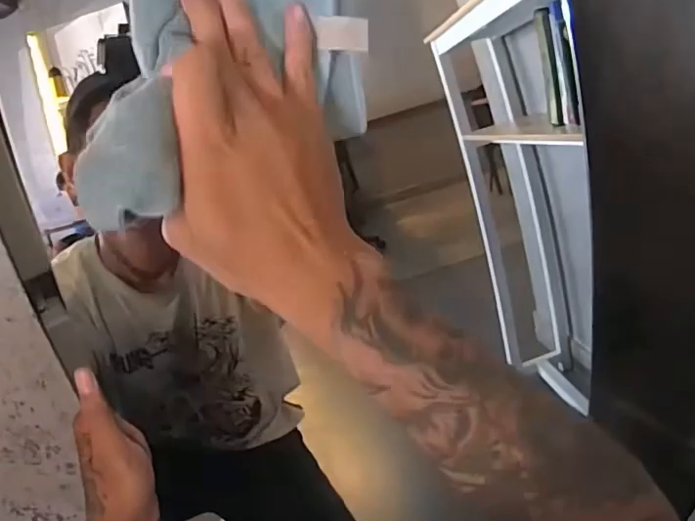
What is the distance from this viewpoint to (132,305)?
776mm

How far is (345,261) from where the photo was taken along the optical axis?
0.30 metres

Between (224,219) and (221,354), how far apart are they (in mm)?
582

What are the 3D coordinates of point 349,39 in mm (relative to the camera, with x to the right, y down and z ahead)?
(3, -123, 320)

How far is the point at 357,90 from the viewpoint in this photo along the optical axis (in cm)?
34.7

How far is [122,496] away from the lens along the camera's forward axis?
1.244ft

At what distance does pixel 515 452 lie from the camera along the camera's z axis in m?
0.29

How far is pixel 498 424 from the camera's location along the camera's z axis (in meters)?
0.30

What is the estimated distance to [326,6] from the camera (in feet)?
1.03

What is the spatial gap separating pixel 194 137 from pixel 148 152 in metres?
0.02

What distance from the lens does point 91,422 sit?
14.92 inches

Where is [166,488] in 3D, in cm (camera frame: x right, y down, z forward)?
(-31.0, 43.4, 101.8)

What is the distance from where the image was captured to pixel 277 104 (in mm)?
304

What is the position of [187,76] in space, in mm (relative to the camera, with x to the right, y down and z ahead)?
(-78, -90, 277)
